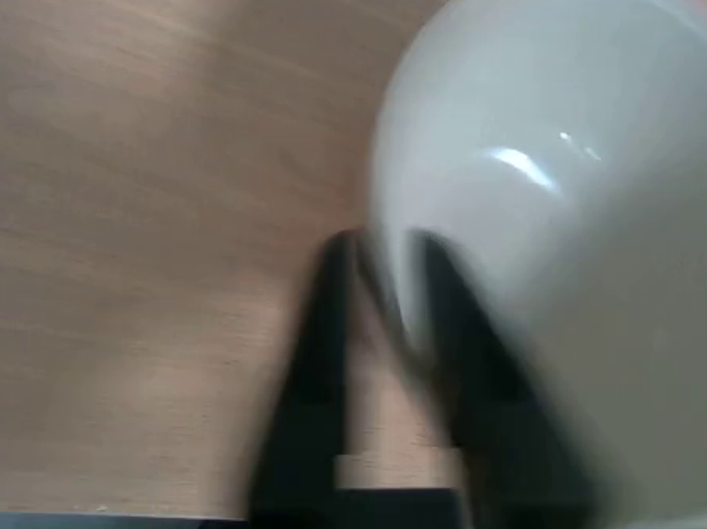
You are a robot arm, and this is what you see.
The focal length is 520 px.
Q: Need depth of the spot at pixel x=182, y=400 from the camera. In cm, please.
A: Approx. 13.7cm
Q: Camera-wise, the spot at pixel x=301, y=253 or the spot at pixel x=48, y=204, which is closer?
A: The spot at pixel x=48, y=204
Q: Does the spot at pixel x=701, y=442 appear closer to the camera than the spot at pixel x=595, y=266 in this picture?
A: Yes
Q: Could you estimate how far the deep bowl near x=620, y=248 is from the camera? In cm, please.
A: Approx. 16.7cm
Q: distance from camera to the spot at pixel x=285, y=144? In cm, please.
A: Approx. 15.2cm
Q: What's the 3D distance the spot at pixel x=285, y=144 to the deep bowl near x=620, y=248? In cm, please.
A: Approx. 11.2cm
